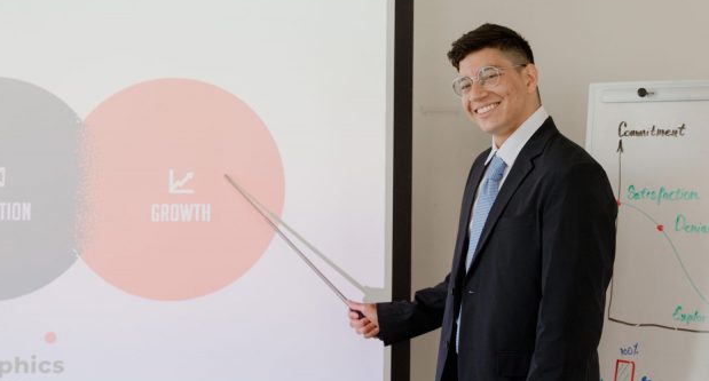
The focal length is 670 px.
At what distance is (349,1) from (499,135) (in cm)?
60

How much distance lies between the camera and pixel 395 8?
1980 millimetres

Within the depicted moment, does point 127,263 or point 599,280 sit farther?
point 127,263

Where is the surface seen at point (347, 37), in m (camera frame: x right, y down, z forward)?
(-0.02, -0.45, 1.96)

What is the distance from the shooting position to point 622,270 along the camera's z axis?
6.59ft

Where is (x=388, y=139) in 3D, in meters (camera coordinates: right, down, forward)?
(0.10, -0.15, 1.98)

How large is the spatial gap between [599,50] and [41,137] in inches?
70.2

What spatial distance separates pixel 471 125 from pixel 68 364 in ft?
4.79

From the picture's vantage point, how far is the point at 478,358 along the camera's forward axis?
5.43ft

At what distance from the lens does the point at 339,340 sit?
1959 mm

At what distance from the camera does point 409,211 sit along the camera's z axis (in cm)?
199

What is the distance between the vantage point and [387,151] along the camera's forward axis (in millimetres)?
1976

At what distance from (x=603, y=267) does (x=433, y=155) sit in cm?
83

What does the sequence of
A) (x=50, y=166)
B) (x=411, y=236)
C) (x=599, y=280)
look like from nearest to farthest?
(x=599, y=280) < (x=50, y=166) < (x=411, y=236)

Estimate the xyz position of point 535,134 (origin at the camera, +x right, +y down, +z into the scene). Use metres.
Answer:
(0.44, -0.14, 1.70)

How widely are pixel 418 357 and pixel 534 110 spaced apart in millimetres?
959

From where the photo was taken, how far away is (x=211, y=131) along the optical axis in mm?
1917

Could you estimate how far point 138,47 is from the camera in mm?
1879

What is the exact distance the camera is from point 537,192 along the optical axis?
160 cm

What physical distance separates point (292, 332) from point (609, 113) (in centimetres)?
112

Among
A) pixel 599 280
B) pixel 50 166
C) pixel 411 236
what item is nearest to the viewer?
pixel 599 280

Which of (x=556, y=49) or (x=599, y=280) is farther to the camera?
(x=556, y=49)

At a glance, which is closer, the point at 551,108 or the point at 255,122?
the point at 255,122
